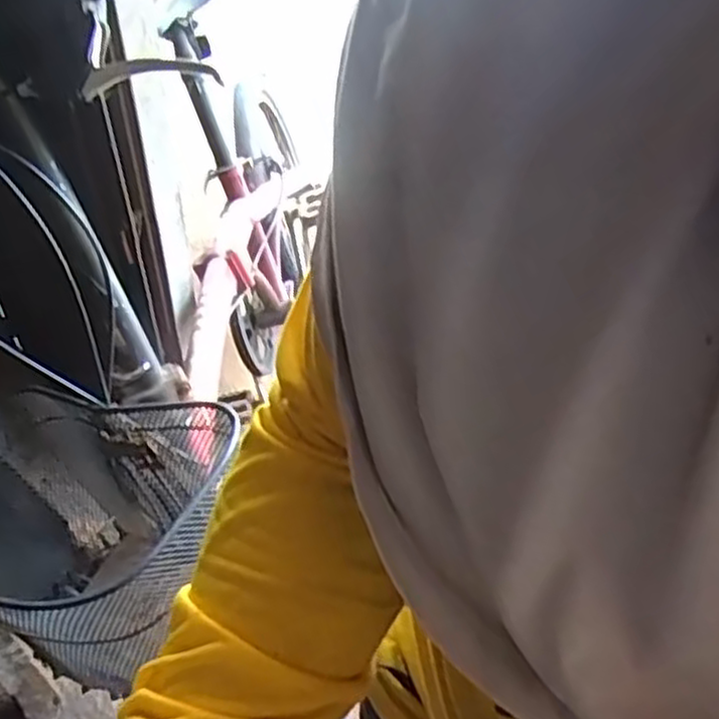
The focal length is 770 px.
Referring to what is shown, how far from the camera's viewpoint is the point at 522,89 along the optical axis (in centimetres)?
18.8

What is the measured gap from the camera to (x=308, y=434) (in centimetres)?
34.2

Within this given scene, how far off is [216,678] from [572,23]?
0.27m

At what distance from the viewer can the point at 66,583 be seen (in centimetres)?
85.0

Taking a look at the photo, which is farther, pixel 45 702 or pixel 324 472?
pixel 45 702

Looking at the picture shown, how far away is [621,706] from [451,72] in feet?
0.57

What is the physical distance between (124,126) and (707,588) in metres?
0.60

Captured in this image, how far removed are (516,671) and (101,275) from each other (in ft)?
1.87

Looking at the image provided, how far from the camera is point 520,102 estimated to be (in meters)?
0.19

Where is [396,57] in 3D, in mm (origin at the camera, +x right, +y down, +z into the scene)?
(9, -79, 205)

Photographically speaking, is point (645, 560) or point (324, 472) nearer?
point (645, 560)

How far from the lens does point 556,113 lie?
185 millimetres

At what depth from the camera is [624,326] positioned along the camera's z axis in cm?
18.8

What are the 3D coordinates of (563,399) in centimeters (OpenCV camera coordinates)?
(5.3, 1.0, 20.3)

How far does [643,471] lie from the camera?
201mm

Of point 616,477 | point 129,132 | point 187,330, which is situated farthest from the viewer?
point 187,330

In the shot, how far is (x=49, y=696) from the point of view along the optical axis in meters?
1.13

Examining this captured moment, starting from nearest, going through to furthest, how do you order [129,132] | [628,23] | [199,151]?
[628,23], [129,132], [199,151]

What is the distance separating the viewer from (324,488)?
337 millimetres

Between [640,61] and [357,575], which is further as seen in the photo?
[357,575]

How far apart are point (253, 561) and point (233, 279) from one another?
80.8 cm

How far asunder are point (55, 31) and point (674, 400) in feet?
1.79

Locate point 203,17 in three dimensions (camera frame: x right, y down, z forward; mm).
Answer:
(-230, -503, 1138)
